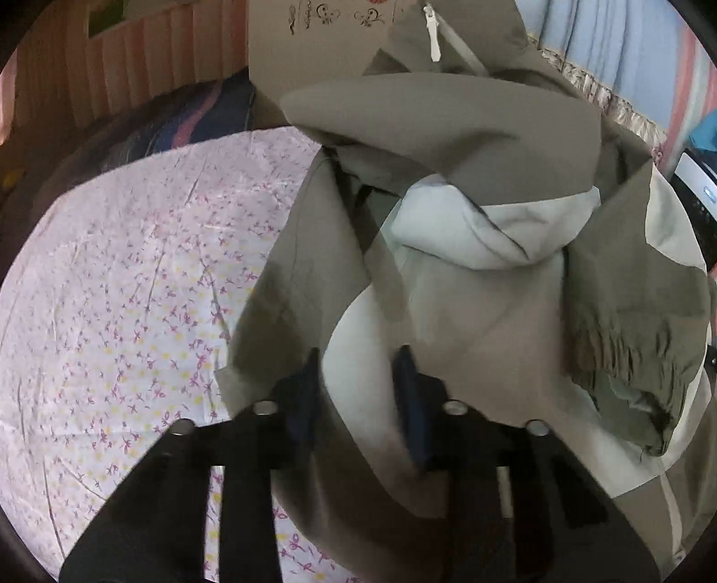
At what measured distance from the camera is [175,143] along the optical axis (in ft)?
2.720

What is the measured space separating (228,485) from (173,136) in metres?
1.296

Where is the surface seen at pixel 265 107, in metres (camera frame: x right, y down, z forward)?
(-0.790, -1.559, 1.923)

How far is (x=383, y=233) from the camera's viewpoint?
0.180m

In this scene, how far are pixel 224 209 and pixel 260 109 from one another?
2370mm

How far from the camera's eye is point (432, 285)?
15.6 centimetres

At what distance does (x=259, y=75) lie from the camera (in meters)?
1.675

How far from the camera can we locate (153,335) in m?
0.134

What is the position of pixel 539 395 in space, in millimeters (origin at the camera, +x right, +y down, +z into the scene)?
(93, 54, 115)

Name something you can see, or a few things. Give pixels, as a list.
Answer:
- pale door (312, 29)

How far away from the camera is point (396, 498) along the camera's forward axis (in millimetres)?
82

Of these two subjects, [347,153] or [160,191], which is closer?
[347,153]

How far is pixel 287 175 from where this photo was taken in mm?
250

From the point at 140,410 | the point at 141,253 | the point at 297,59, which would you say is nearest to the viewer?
the point at 140,410

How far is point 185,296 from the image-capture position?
0.505 feet

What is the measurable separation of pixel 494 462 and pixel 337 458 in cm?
5.7

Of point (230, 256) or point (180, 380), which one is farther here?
point (230, 256)

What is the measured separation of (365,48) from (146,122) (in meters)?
1.801
